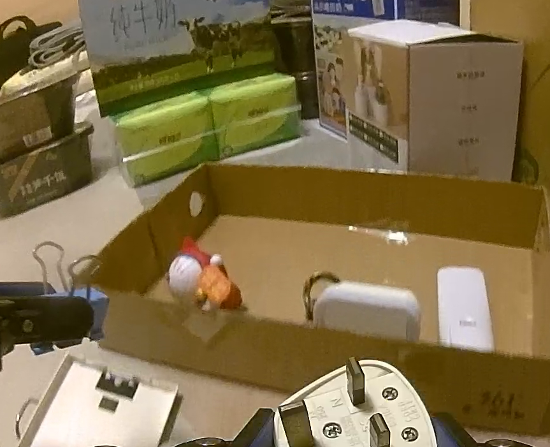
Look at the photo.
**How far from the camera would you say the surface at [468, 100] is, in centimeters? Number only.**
39.6

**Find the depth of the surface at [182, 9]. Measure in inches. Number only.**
24.2

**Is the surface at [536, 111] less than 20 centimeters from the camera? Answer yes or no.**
no

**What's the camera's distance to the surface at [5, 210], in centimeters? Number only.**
64.5

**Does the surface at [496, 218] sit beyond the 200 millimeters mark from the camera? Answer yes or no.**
yes

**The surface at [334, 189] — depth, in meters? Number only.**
0.441

